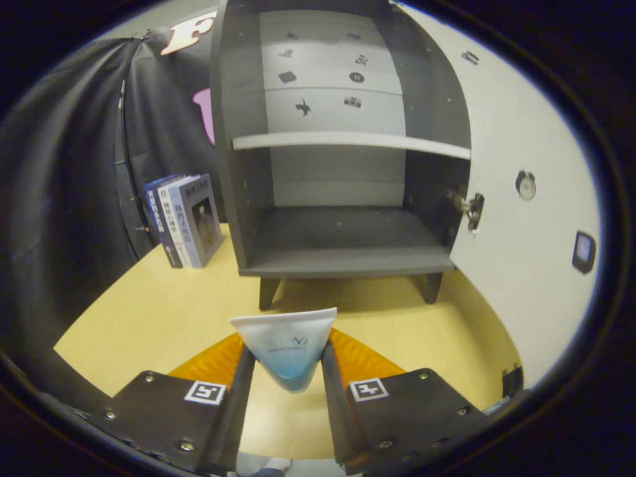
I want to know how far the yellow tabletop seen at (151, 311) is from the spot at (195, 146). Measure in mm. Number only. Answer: 587
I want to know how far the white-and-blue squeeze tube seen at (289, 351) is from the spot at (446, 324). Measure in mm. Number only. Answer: 376
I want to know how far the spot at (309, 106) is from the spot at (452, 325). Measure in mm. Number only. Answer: 621
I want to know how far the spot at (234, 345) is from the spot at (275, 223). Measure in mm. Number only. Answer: 373
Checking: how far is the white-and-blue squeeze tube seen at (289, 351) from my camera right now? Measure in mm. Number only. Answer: 103
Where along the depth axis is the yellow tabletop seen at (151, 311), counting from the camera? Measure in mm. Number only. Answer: 357
